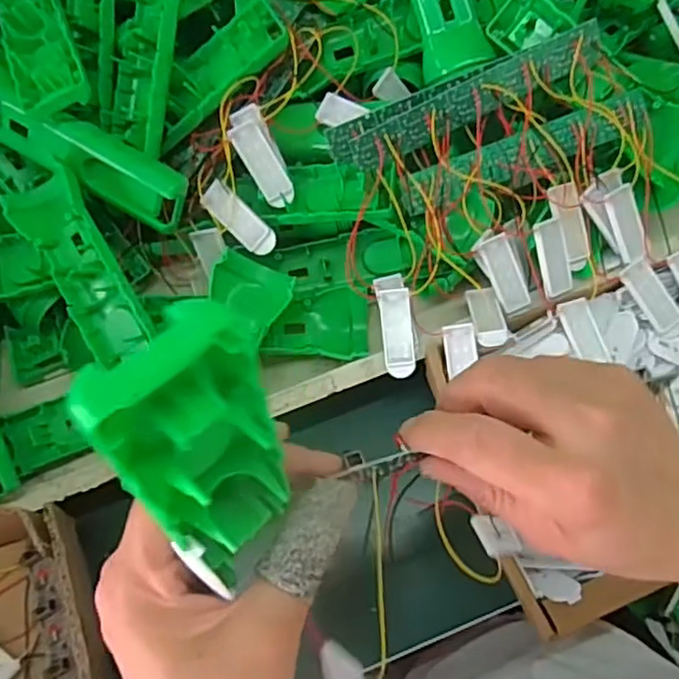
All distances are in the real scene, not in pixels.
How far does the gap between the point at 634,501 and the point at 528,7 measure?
13.50 inches

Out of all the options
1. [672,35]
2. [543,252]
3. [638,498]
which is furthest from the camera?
[672,35]

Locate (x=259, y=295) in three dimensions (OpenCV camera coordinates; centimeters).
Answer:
(-4.9, -2.9, 42.8)

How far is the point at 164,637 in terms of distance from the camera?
0.682 feet

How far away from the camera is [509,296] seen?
1.385 ft

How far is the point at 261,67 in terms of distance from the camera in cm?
42.0

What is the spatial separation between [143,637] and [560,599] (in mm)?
235

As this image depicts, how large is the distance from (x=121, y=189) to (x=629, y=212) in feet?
1.074

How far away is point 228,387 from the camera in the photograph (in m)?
0.181

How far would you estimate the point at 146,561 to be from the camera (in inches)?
8.22

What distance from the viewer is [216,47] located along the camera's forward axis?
0.428 metres

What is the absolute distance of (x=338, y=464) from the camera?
0.247 m

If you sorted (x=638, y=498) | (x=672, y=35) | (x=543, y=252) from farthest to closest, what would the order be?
(x=672, y=35)
(x=543, y=252)
(x=638, y=498)

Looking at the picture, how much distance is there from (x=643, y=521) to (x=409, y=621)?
33.7 centimetres

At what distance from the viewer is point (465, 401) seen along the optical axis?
0.242 m

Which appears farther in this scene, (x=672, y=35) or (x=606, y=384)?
(x=672, y=35)

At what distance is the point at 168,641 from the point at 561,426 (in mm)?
145

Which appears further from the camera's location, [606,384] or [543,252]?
[543,252]

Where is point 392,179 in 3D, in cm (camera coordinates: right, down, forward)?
(3.6, -10.4, 42.0)

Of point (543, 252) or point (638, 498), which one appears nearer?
point (638, 498)

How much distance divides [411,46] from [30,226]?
0.274m

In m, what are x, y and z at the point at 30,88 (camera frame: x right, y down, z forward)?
(-0.181, -0.149, 0.404)

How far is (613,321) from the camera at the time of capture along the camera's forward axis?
423 millimetres
